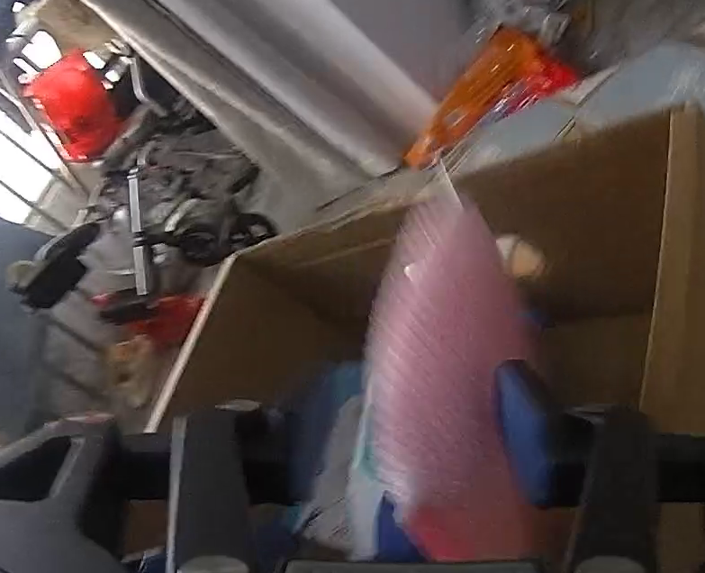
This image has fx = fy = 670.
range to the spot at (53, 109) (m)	1.97
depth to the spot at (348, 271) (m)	0.33
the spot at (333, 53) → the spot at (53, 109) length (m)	1.07
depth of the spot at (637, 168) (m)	0.22
